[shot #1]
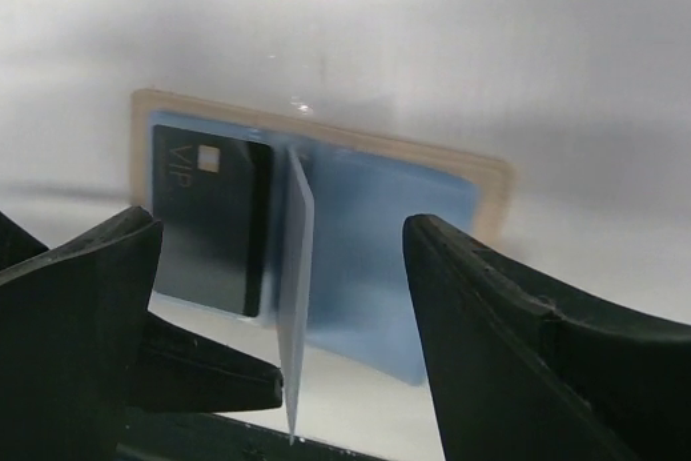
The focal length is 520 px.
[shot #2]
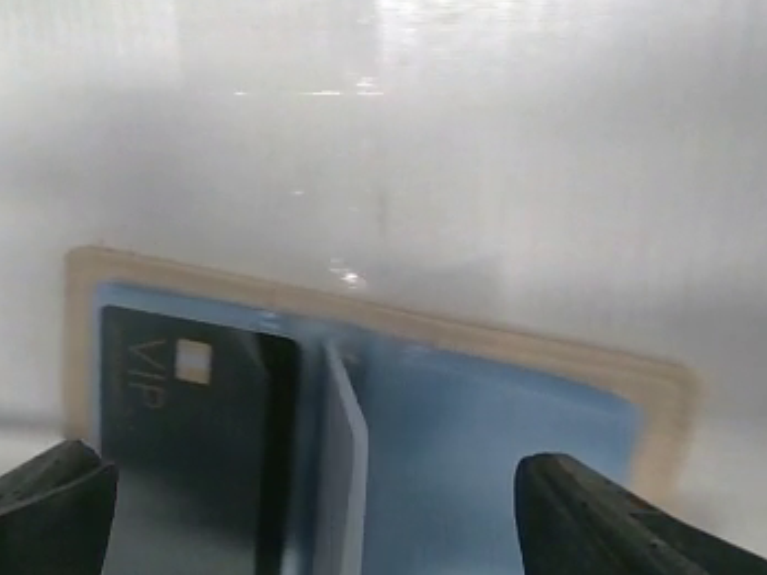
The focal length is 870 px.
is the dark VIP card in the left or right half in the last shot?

left

